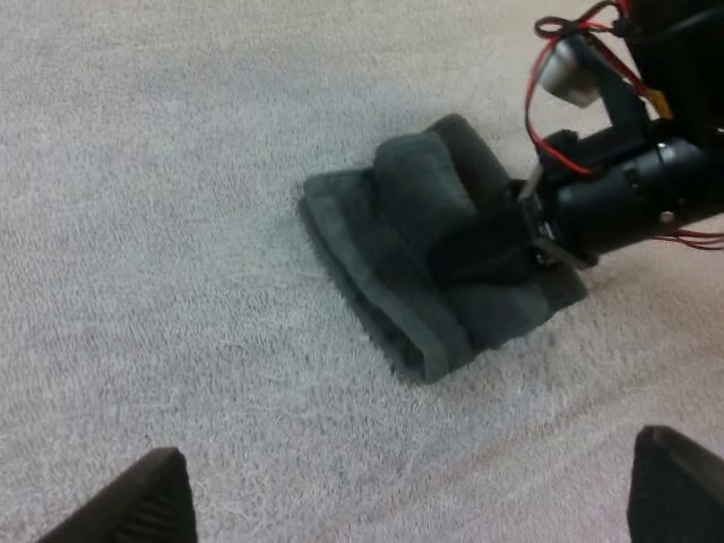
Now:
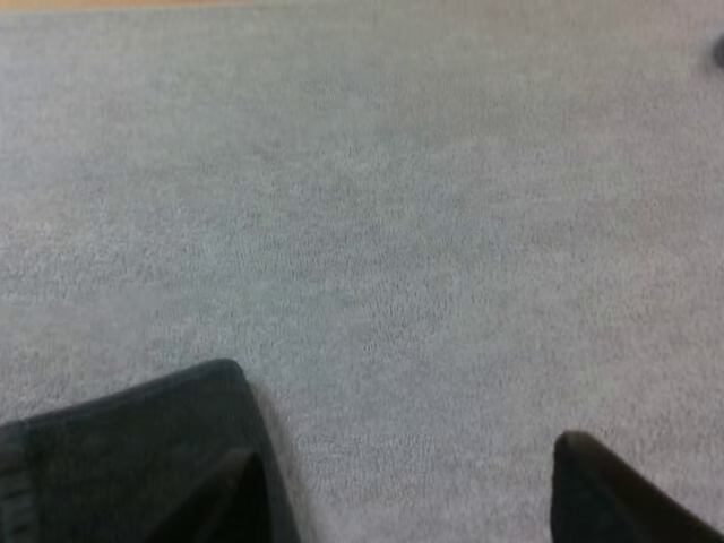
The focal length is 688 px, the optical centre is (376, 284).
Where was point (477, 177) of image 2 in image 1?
[65, 26]
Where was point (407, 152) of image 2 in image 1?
out of view
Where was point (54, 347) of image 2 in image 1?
out of view
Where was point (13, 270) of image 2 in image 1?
out of view
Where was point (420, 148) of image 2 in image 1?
out of view
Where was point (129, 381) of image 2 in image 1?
out of view
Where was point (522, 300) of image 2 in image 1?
[131, 159]
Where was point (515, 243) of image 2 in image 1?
[118, 98]
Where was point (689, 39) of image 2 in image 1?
out of view
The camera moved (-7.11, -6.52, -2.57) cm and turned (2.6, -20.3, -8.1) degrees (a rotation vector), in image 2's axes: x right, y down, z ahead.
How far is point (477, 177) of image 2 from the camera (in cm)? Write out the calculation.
Match in image 1: (65, 26)
Lens distortion: small
With the camera's turn undone = (65, 26) rotated by (-2.6, 20.3, 8.1) degrees = (362, 59)
Parallax in y = 59 - 177 = -118 px
Pixels from centre = 59 - 284 = -225 px
Depth = (focal length × move down - pixels from centre × move ahead) / parallax = (688 × (-6.52) - (-225) × (-2.57)) / (-118) = (-4485.76 - 578.25) / (-118) = -5064.01 / (-118) = 42.9 cm
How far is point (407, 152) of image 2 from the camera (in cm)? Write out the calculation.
Match in image 1: out of view, so can't triangulate
Estimated depth ≈ 43.4 cm
